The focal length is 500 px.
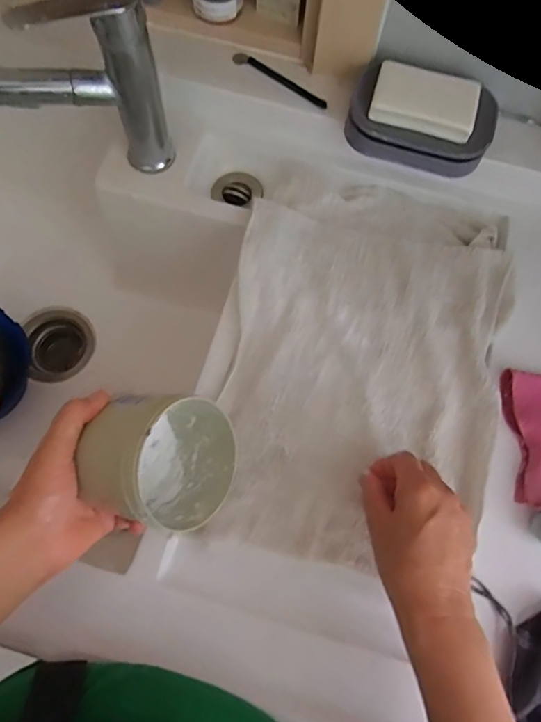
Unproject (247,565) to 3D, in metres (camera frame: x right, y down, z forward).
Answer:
(-0.020, 0.173, 0.422)

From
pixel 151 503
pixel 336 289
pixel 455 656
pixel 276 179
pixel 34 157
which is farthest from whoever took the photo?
pixel 34 157

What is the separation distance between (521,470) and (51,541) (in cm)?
39.7

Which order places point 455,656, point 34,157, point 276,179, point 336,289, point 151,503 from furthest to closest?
1. point 34,157
2. point 276,179
3. point 336,289
4. point 151,503
5. point 455,656

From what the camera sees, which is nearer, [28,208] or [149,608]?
[149,608]

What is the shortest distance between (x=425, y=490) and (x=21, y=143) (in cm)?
80.6

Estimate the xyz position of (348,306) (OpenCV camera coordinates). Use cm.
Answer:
(8.1, -5.6, 51.2)

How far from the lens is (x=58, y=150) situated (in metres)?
0.847

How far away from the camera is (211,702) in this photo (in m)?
0.319

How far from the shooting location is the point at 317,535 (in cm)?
43.2

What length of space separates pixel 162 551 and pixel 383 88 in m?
0.489

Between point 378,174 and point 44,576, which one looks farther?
point 378,174

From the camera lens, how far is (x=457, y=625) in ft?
1.043

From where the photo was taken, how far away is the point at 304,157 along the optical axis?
1.815 feet

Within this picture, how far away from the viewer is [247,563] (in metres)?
0.422

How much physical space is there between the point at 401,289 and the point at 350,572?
279mm

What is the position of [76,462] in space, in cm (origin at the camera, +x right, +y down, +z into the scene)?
(-13.8, 7.3, 35.4)

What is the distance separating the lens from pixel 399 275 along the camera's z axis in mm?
522

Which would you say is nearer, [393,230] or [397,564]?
[397,564]

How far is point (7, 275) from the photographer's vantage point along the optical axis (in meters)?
0.847

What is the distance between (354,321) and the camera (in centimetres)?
50.8

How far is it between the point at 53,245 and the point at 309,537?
72.5 cm

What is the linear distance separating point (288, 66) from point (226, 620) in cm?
56.5
